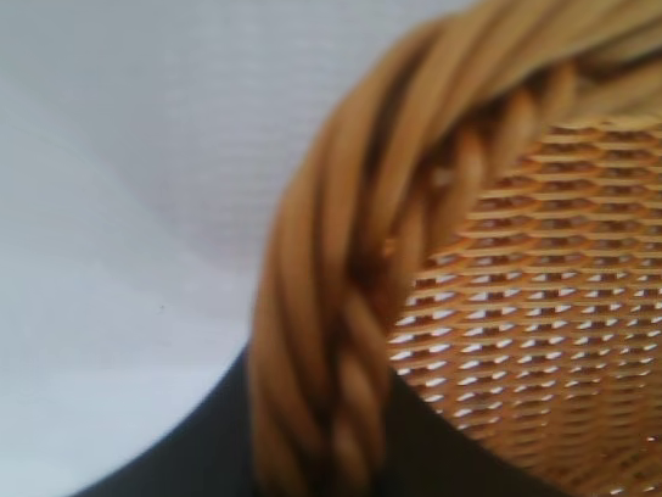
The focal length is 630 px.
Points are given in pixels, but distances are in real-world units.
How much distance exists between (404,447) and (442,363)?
10.2 centimetres

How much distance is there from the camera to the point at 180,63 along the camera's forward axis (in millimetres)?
191

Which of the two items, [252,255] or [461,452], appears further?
[252,255]

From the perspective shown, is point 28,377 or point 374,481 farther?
point 28,377

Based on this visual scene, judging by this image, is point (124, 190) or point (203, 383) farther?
point (203, 383)

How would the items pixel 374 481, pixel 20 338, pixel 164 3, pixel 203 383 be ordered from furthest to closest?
pixel 203 383
pixel 20 338
pixel 164 3
pixel 374 481

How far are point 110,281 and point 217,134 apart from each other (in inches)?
2.38

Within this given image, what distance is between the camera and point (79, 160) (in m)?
0.191

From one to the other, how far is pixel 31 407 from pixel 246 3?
0.152 m

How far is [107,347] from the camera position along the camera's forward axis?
216 millimetres

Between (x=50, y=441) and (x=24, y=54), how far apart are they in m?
0.131

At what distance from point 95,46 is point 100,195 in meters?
0.045

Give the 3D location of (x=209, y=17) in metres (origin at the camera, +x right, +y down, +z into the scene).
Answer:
(-0.037, -0.070, 0.189)

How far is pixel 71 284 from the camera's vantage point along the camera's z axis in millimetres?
204

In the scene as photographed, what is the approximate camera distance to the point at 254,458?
7.4cm

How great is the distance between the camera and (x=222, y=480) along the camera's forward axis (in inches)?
2.64

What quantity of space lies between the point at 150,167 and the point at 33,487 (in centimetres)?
12.4

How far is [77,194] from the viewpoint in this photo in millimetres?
195

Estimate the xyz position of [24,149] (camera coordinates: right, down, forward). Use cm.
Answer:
(-9.1, -2.9, 18.5)

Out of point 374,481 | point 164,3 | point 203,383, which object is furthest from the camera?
point 203,383

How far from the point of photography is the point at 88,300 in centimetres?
20.7

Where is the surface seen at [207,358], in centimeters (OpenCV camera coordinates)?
(-4.5, 4.0, 23.0)

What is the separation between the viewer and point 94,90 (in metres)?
0.186
